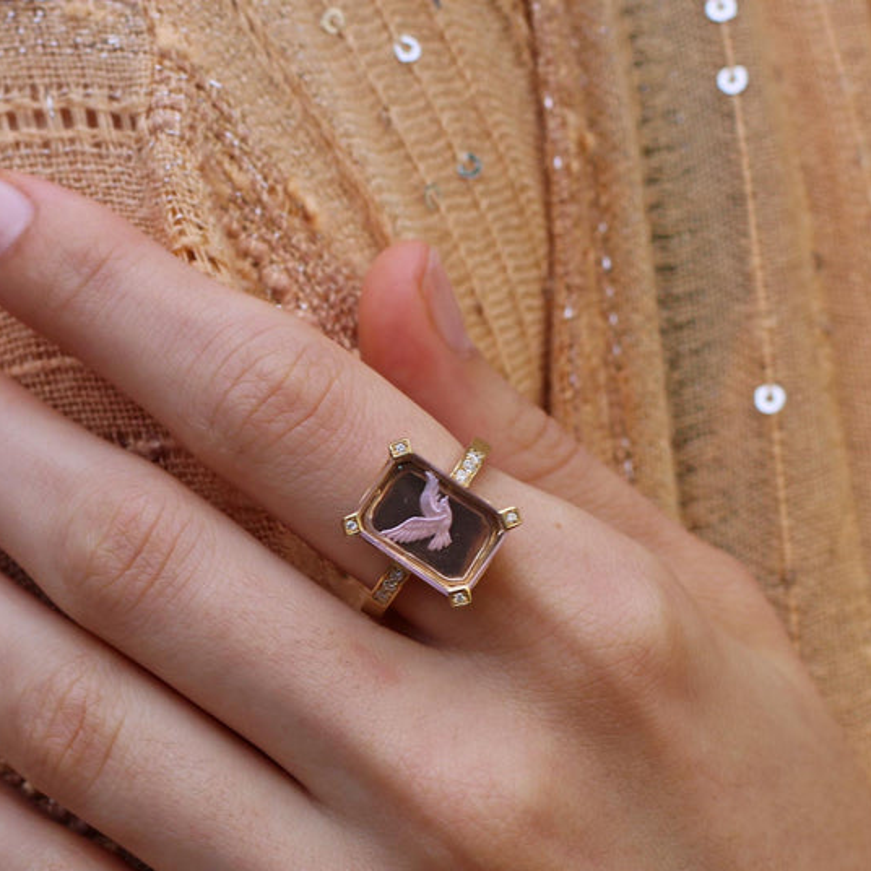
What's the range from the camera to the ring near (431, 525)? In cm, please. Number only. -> 20.2
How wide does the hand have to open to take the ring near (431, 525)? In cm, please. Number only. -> 2.0
